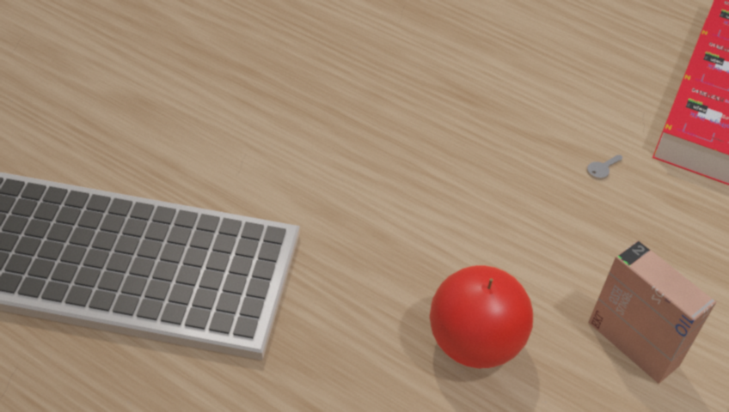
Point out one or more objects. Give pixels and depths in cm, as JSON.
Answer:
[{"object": "box", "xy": [650, 311], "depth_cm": 72.5}, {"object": "key", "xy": [602, 168], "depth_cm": 90.7}]

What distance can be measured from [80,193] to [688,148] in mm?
548

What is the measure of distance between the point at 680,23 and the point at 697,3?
49mm

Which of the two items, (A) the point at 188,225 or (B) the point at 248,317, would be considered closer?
(B) the point at 248,317

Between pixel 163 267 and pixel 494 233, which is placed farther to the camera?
pixel 494 233

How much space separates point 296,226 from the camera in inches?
32.31

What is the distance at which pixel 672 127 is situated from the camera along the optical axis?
0.90 meters

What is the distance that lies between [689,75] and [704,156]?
0.329 ft

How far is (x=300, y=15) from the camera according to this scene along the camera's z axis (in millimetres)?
1034

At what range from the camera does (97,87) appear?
93.8 centimetres

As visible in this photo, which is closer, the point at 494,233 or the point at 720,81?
the point at 494,233

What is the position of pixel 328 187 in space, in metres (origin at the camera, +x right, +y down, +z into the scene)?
(-0.032, -0.017, 0.872)

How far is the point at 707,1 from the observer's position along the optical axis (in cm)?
110.3

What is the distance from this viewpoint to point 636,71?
101.1 centimetres

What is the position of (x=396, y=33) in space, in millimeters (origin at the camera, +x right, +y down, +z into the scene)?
(34, -183, 1026)

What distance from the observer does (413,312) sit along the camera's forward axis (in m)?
0.79

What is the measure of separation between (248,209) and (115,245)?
0.391 feet

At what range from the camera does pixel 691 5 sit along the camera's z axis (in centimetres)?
109.5
